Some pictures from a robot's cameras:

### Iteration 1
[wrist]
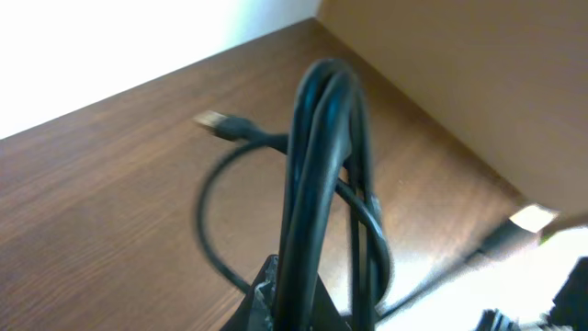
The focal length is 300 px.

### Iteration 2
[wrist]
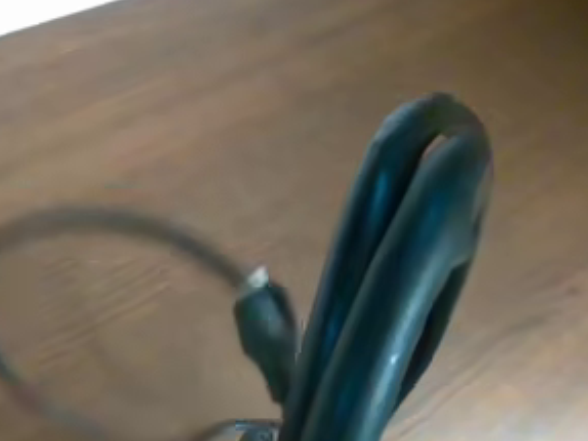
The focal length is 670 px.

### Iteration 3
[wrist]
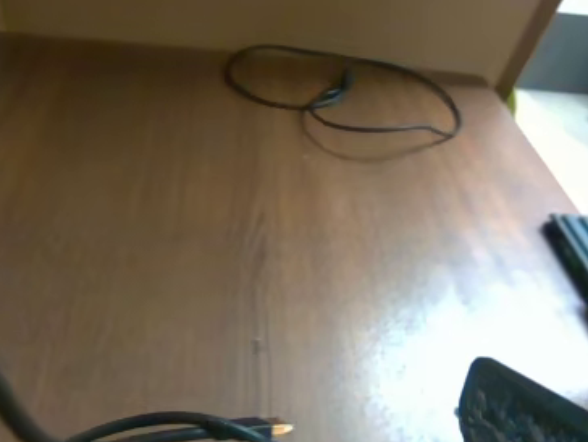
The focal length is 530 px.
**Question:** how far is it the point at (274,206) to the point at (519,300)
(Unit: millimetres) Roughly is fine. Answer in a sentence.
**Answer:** The straight-line distance between the point at (274,206) and the point at (519,300) is 258mm.

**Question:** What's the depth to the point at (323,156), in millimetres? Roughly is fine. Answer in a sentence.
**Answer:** The distance from the camera to the point at (323,156) is 659mm.

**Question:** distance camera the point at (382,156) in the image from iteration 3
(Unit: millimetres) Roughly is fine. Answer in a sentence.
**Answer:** The z-distance from the camera to the point at (382,156) in the image from iteration 3 is 680mm.

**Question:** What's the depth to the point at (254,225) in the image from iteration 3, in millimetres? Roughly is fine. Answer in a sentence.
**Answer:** The estimated depth of the point at (254,225) in the image from iteration 3 from the camera is 550mm.

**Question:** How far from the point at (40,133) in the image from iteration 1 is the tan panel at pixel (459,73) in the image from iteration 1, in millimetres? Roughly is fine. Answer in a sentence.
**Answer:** Measured point to point, the tan panel at pixel (459,73) in the image from iteration 1 and the point at (40,133) in the image from iteration 1 are 826mm apart.

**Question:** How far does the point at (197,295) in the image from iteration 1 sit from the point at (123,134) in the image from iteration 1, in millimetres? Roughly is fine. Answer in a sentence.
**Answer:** From the point at (123,134) in the image from iteration 1 to the point at (197,295) in the image from iteration 1 it is 287mm.

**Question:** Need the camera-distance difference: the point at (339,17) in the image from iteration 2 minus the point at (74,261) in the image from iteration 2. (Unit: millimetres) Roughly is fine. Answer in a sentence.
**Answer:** The front-to-back separation from the point at (74,261) in the image from iteration 2 back to the point at (339,17) in the image from iteration 2 is 178mm.

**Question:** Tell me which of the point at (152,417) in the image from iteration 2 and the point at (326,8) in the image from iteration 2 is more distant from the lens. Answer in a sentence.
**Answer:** From the camera's viewpoint, the farther of the point at (152,417) in the image from iteration 2 and the point at (326,8) in the image from iteration 2 is the point at (326,8) in the image from iteration 2.

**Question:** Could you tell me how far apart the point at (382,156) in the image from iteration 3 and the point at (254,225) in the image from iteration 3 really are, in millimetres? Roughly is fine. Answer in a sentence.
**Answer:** The Euclidean distance from the point at (382,156) in the image from iteration 3 to the point at (254,225) in the image from iteration 3 measures 218mm.

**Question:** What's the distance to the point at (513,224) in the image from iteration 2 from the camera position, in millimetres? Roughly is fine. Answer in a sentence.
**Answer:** Along the camera's viewing axis, the point at (513,224) in the image from iteration 2 is 577mm out.

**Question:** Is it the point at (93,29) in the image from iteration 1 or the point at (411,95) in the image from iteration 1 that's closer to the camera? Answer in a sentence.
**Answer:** Of the two, the point at (93,29) in the image from iteration 1 and the point at (411,95) in the image from iteration 1, the one nearest the camera is the point at (93,29) in the image from iteration 1.

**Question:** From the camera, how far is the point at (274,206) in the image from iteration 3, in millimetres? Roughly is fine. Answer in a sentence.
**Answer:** The point at (274,206) in the image from iteration 3 sits 578mm from the camera.

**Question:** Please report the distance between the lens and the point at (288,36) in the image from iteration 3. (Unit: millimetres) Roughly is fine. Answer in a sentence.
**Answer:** The point at (288,36) in the image from iteration 3 has a depth from the camera of 821mm.

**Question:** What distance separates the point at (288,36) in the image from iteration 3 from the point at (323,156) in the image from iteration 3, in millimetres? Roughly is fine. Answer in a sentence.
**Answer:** Going straight from the point at (288,36) in the image from iteration 3 to the point at (323,156) in the image from iteration 3 covers 269mm.

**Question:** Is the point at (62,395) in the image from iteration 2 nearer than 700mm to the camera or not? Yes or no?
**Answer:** yes

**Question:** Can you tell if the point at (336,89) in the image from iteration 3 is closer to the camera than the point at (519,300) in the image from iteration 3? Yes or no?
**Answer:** no

